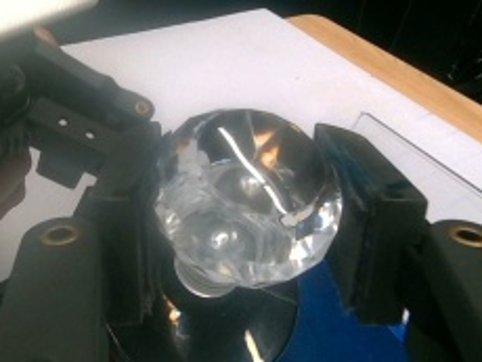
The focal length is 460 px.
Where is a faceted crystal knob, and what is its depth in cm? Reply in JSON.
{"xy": [248, 201], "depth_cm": 8.6}
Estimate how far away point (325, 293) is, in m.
0.264
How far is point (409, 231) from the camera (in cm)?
7.7
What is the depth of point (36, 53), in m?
0.150
